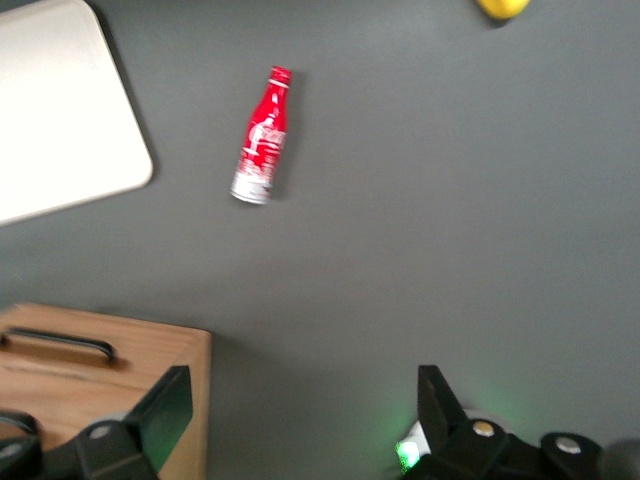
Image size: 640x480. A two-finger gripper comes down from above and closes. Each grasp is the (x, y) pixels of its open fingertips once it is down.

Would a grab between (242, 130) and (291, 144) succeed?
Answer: Yes

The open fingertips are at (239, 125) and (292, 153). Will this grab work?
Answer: Yes

